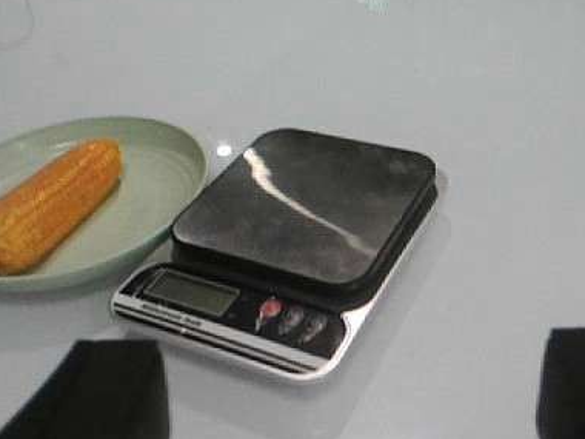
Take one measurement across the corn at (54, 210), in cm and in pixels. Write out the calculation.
Real size ≈ 4.4 cm
Opposite edges: (26, 181), (73, 230)
Apparent size = √((73 - 26)² + (230 - 181)²) = 68 px
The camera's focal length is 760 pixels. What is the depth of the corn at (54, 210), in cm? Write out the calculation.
Depth = focal length · real size / apparent size = 760 · 4.4 / 68 = 49.2 cm
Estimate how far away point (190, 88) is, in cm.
72.5
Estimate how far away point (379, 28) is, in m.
0.810
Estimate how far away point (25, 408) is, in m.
0.093
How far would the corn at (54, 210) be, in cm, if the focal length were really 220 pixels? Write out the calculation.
Depth = focal length · real size / apparent size = 220 · 4.4 / 68 = 14.2 cm
